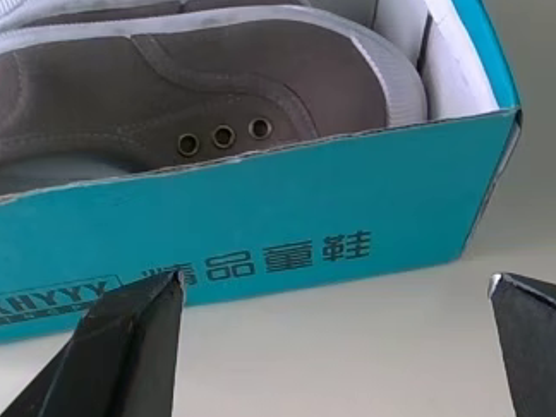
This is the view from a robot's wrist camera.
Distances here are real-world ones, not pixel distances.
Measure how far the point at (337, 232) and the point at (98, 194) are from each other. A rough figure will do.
Approx. 3 inches.
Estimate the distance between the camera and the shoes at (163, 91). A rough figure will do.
Approx. 8 inches.
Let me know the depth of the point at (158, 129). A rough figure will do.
Approx. 8 inches.
